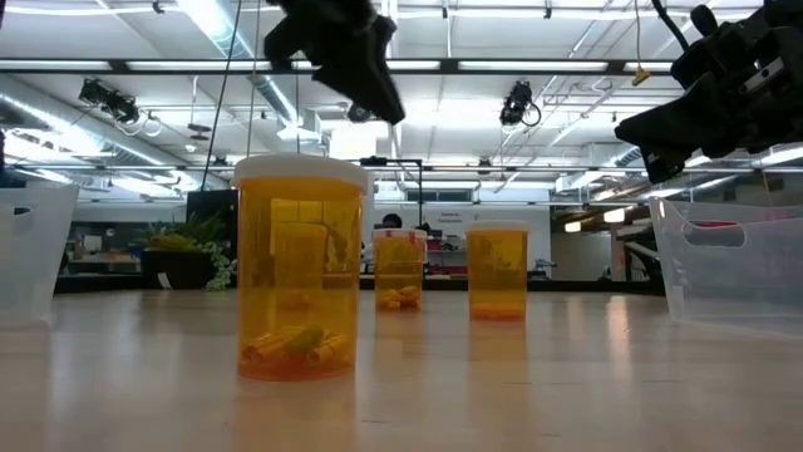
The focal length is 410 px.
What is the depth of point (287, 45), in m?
0.27
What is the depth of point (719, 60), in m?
0.37
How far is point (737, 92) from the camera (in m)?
0.34
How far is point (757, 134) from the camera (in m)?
0.35
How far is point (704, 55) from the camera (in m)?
0.38
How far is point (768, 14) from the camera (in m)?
0.39
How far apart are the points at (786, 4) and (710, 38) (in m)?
0.08
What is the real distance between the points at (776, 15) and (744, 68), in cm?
7.3
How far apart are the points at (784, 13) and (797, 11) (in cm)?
0.9
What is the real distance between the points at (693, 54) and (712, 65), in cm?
2.2
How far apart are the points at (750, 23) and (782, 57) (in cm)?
9.2
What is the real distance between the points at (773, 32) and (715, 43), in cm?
8.3
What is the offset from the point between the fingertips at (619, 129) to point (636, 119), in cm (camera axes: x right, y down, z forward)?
1.0, -0.7, -1.0
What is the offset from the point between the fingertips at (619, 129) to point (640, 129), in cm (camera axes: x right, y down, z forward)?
1.2, 0.3, -1.3
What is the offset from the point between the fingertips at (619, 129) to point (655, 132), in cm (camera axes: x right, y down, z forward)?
2.3, 0.6, -1.7
